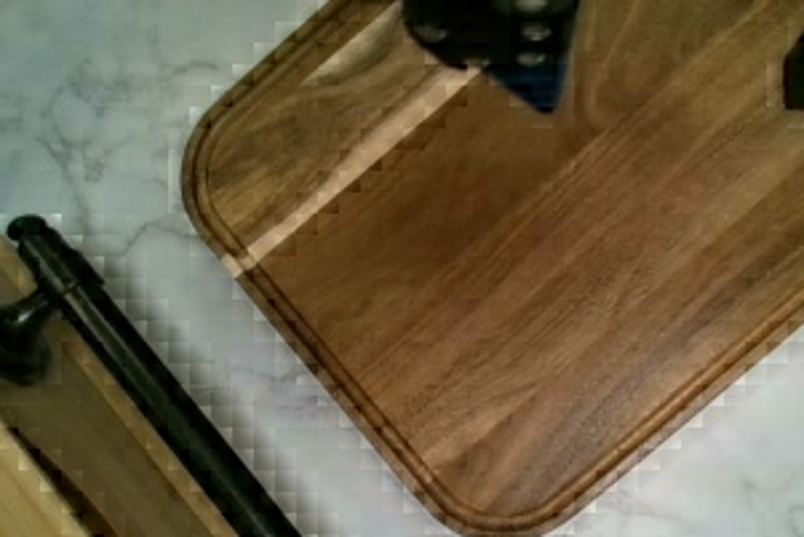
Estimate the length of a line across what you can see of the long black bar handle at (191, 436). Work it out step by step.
Real size ≈ 2.0 cm
Edge pixels: (174, 451), (209, 422)
Size in the image = √((209 − 174)² + (451 − 422)²) = 45 px
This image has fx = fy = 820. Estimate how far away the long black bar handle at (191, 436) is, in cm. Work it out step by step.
Depth = focal length × real size / size in the image = 820 × 2.0 / 45 = 36.4 cm
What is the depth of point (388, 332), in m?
0.46
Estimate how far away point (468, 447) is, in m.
0.45
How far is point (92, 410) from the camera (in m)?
0.43
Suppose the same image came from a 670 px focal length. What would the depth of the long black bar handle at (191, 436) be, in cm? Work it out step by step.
Depth = focal length × real size / size in the image = 670 × 2.0 / 45 = 29.8 cm
